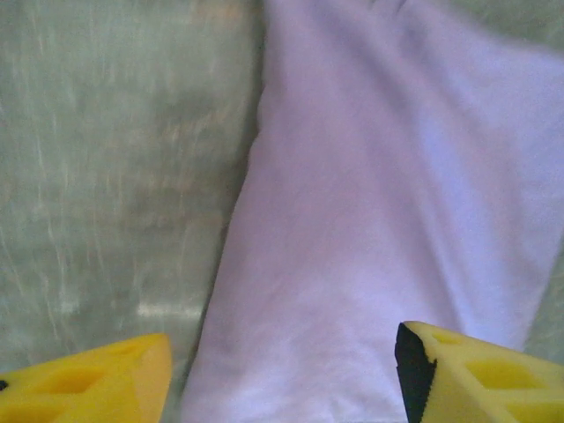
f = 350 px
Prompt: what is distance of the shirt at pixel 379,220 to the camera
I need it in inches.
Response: 8

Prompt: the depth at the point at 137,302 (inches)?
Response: 8

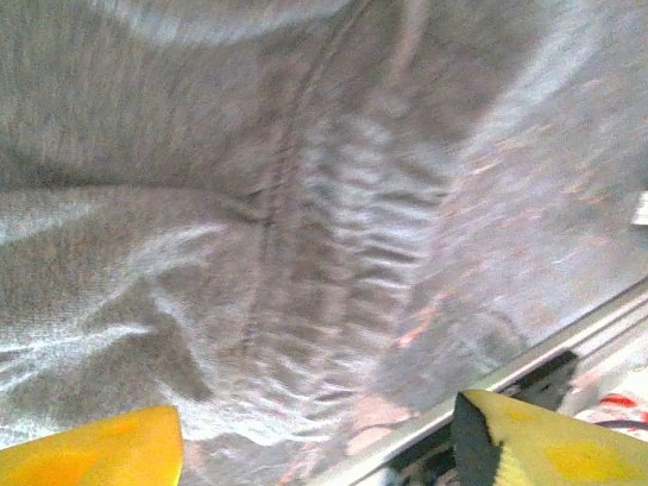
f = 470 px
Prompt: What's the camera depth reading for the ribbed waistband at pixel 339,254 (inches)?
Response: 7

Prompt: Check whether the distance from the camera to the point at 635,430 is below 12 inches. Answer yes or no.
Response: No

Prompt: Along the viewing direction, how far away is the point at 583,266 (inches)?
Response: 13

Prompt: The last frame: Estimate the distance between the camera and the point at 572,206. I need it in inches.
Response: 11

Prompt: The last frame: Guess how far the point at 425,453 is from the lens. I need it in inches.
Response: 12

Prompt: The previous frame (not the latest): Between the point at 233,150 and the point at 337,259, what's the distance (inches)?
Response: 3

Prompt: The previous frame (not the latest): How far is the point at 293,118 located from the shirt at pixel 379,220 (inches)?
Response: 3

